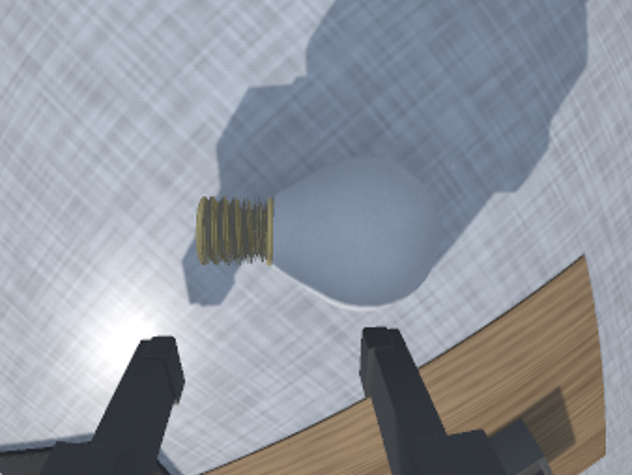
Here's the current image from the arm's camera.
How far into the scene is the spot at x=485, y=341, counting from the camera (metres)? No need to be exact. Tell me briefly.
From the lens, the spot at x=485, y=341 is about 0.21 m away.
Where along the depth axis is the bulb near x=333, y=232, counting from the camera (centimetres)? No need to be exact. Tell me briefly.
The z-distance from the camera to the bulb near x=333, y=232 is 12 cm.
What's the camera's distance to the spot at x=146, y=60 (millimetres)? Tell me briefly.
From the viewpoint of this photo, the spot at x=146, y=60 is 141 mm away.
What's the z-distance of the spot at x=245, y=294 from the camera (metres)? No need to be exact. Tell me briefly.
In this image, the depth of the spot at x=245, y=294 is roughly 0.18 m.
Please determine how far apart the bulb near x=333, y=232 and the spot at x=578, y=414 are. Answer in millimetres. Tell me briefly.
The distance separating the bulb near x=333, y=232 and the spot at x=578, y=414 is roughly 286 mm.
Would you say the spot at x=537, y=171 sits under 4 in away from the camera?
nope
